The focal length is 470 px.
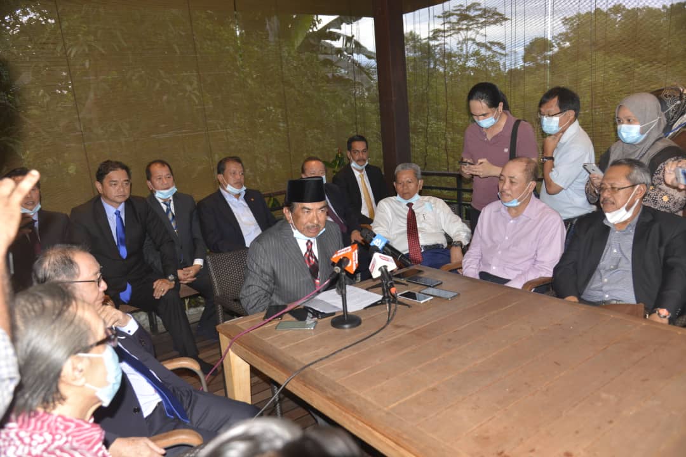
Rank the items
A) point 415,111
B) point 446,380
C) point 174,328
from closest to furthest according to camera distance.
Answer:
1. point 446,380
2. point 174,328
3. point 415,111

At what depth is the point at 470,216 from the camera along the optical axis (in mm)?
4078

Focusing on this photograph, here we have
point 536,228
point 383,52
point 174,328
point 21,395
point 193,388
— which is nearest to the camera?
point 21,395

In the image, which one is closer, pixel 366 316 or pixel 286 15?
pixel 366 316

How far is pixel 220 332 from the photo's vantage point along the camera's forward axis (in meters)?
2.27

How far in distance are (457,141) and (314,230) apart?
13.4 ft

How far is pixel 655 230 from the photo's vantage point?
2465mm

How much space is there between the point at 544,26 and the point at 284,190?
353 cm

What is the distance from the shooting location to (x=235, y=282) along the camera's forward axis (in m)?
3.21

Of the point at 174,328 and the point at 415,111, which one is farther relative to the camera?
the point at 415,111

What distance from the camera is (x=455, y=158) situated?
6.29 m

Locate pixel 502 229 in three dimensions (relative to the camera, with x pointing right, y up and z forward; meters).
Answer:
(1.08, -0.01, 3.17)

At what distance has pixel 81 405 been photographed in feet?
4.00

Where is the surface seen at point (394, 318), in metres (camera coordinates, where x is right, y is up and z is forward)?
(0.24, -0.41, 2.15)

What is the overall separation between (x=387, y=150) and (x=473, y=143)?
2192mm

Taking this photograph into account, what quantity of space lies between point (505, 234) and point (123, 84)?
14.0 ft

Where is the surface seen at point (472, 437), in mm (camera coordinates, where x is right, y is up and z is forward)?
(356, -575, 1287)

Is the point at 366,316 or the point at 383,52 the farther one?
the point at 383,52

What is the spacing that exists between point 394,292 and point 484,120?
6.82 ft

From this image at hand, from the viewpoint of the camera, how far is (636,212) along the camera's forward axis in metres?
2.57

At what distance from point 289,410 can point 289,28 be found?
5.02 m

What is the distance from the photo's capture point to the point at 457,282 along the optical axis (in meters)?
2.56

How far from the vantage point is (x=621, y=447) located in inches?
47.6
